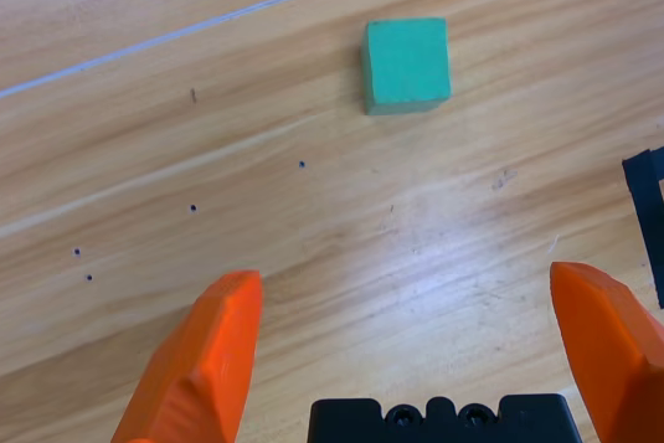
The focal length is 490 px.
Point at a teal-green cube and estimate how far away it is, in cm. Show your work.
Location: (405, 50)
Edges: (364, 69), (448, 62)
Span in the image = √((448 − 364)² + (69 − 62)²) = 84 px
True span ≈ 4.2 cm
Distance = focal length × true span ÷ span in the image = 490 × 4.2 ÷ 84 = 24.5 cm
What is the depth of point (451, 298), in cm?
30.4
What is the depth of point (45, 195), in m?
0.27
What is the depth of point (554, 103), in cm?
29.6
